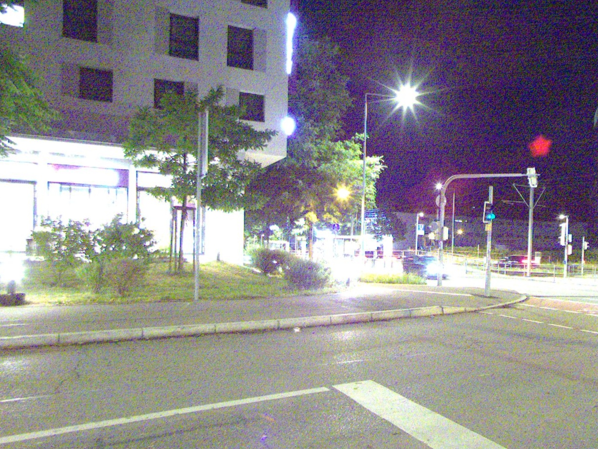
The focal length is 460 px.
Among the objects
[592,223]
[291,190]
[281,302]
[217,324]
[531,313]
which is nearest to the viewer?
[217,324]

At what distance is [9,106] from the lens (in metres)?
8.18

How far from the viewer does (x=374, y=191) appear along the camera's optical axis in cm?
3374

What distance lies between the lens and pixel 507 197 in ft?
119

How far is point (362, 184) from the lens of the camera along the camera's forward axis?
33602 millimetres

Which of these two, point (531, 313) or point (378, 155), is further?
point (378, 155)

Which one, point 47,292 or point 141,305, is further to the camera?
point 47,292

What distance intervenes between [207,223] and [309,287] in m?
10.7

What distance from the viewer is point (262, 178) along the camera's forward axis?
36937 mm

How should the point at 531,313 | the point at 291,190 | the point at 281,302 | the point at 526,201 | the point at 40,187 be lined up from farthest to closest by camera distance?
1. the point at 526,201
2. the point at 291,190
3. the point at 40,187
4. the point at 531,313
5. the point at 281,302

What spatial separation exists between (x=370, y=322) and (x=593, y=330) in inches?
159

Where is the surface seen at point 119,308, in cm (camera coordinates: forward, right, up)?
(820, -307, -139)

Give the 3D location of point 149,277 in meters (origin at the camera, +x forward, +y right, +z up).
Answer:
(12.94, -4.03, -1.39)

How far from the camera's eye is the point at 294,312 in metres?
8.50

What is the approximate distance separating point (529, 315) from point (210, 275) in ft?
29.4

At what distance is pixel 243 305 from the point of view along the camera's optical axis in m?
9.00

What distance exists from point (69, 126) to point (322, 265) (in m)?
12.7

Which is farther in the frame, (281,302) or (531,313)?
(531,313)

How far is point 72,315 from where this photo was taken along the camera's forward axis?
296 inches

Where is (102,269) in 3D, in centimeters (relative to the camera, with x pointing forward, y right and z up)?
(963, -392, -87)

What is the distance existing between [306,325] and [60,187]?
15.5 metres

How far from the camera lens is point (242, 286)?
11.9m

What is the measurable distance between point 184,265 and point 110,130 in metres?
7.61
